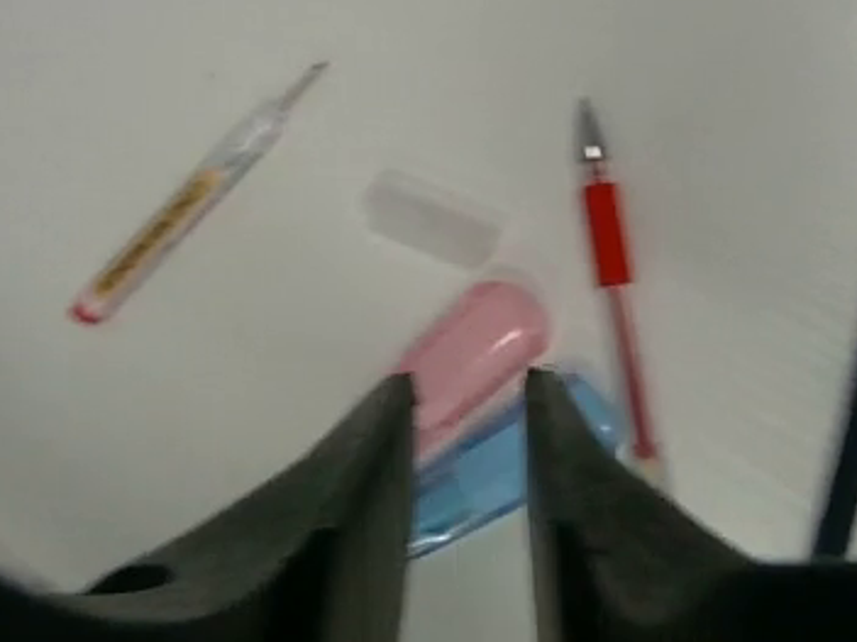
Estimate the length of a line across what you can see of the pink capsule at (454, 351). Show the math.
Actual size ≈ 3.2 cm
Edge pixels: (429, 324), (499, 399)
Size in the image = sqrt((499 - 429)^2 + (399 - 324)^2) = 103 px
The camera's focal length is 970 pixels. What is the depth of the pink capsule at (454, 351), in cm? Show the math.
Depth = focal length * actual size / size in the image = 970 * 3.2 / 103 = 30.1 cm
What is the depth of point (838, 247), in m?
0.260
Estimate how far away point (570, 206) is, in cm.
28.2
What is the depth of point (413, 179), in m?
0.297
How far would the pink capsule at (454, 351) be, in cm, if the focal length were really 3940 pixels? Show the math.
Depth = focal length * actual size / size in the image = 3940 * 3.2 / 103 = 122.4 cm
